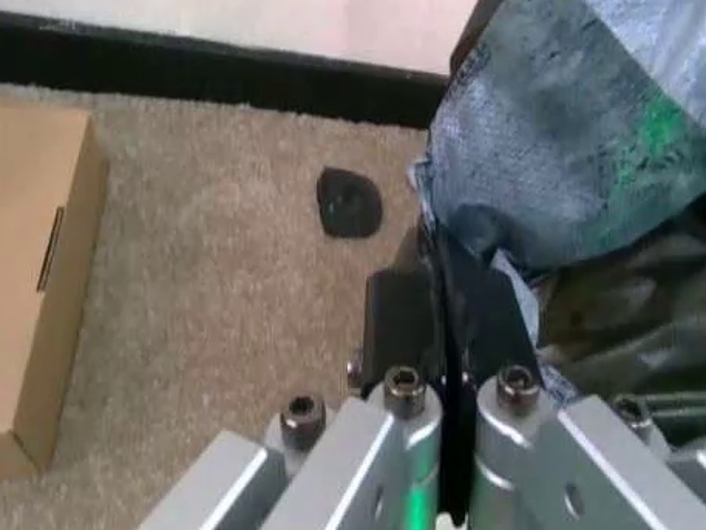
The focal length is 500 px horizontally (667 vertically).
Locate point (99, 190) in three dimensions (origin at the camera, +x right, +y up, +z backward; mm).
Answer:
(-195, 43, -398)

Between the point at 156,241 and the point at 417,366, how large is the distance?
35.4 centimetres

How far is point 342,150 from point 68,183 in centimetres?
23.2

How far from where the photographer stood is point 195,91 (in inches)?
18.38

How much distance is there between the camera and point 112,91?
45.8cm

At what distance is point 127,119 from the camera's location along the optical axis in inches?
17.74

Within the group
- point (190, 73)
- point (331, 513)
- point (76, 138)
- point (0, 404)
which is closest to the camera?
point (331, 513)

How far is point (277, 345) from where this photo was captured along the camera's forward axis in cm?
38.5

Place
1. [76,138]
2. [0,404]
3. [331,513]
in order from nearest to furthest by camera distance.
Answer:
1. [331,513]
2. [0,404]
3. [76,138]

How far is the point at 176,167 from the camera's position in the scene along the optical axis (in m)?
0.438

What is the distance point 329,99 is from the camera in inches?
19.11

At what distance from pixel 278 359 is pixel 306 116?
0.197m

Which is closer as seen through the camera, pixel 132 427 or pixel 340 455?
pixel 340 455

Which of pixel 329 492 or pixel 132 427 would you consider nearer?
pixel 329 492

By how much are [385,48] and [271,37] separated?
0.344 feet

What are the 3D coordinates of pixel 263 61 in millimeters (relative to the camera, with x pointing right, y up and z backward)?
(-80, 139, -457)

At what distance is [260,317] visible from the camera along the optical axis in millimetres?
392

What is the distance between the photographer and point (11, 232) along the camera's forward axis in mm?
320

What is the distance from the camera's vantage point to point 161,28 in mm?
432

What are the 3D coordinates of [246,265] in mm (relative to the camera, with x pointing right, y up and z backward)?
(-84, 0, -410)

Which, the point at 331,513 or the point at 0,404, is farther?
the point at 0,404

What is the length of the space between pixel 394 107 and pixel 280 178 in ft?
0.431

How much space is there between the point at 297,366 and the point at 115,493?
13.2 centimetres
